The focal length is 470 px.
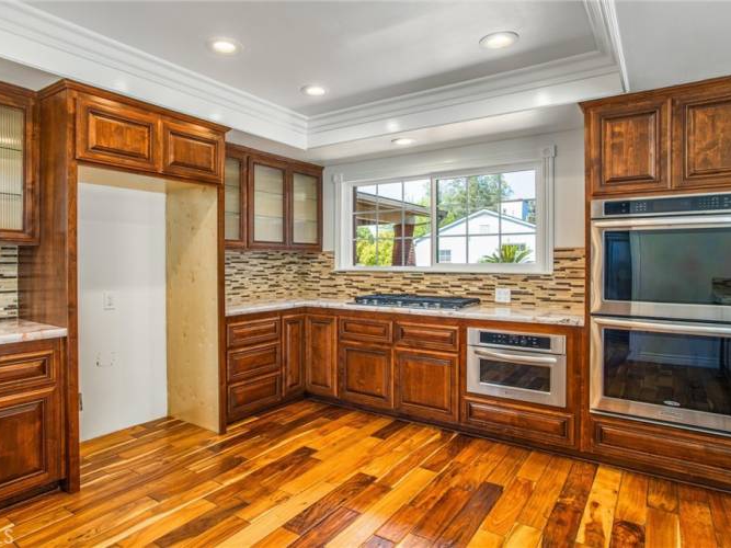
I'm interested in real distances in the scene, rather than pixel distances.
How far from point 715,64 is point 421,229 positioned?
2.43m

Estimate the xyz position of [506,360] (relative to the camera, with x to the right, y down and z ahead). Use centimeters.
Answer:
(97, 59, 333)

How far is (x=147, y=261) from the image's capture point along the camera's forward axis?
3614 mm

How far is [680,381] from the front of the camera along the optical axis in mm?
2836

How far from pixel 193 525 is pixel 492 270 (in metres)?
2.88

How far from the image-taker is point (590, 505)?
2.56 meters

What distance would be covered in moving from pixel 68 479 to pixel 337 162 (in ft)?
11.3

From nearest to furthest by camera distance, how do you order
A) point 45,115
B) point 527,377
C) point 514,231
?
point 45,115 → point 527,377 → point 514,231

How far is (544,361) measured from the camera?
320 cm

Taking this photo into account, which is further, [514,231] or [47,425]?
[514,231]

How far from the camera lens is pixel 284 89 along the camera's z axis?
3376 mm

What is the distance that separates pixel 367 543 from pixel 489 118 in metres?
2.72

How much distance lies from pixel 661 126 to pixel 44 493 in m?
4.04

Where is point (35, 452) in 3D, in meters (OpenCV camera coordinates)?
(-1.76, 0.95, 2.43)

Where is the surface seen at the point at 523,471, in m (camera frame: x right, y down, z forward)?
(0.96, 1.21, 2.96)

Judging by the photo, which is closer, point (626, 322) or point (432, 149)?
point (626, 322)

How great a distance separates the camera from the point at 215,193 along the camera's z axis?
3397mm

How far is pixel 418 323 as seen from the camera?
3686 mm

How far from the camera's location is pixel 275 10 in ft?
7.64

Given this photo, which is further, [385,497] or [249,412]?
[249,412]

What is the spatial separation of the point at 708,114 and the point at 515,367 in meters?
1.84

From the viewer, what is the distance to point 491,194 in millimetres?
4080

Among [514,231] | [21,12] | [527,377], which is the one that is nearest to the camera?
[21,12]
